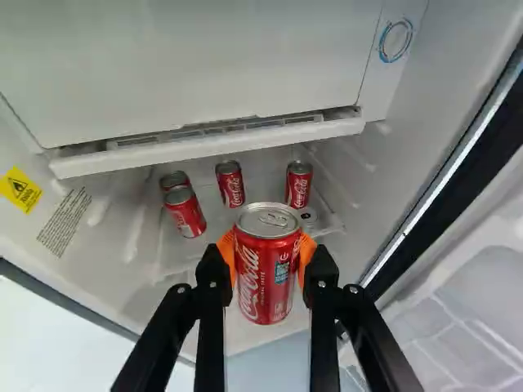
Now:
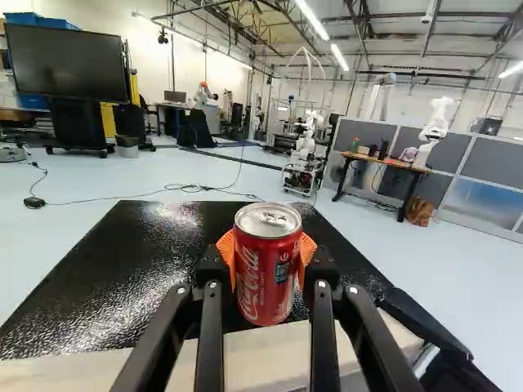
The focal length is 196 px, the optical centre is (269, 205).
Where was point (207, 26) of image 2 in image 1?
out of view
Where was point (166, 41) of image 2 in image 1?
out of view
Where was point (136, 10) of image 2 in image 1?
out of view
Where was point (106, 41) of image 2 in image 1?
out of view
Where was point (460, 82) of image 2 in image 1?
out of view
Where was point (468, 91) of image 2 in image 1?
out of view
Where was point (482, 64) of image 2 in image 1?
out of view
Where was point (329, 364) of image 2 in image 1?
on the gripper
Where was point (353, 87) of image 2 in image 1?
out of view
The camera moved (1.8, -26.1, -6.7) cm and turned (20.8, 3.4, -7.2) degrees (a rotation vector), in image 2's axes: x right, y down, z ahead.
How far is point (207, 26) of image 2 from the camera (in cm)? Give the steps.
In image 1: out of view, so can't triangulate
Estimated depth ≈ 620.7 cm
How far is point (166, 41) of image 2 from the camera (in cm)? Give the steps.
In image 1: out of view, so can't triangulate
Estimated depth ≈ 466.2 cm
